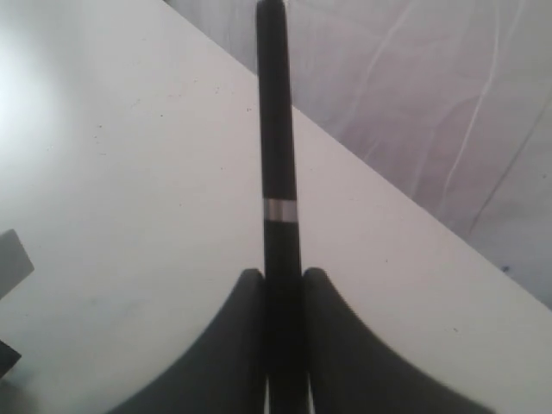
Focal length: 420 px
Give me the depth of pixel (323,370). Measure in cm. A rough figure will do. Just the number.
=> 8
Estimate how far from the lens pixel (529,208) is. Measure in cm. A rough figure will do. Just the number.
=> 41
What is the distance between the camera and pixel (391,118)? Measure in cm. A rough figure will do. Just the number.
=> 52
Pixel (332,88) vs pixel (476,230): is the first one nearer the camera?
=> Nope
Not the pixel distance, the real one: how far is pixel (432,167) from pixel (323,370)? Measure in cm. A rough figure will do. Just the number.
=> 45
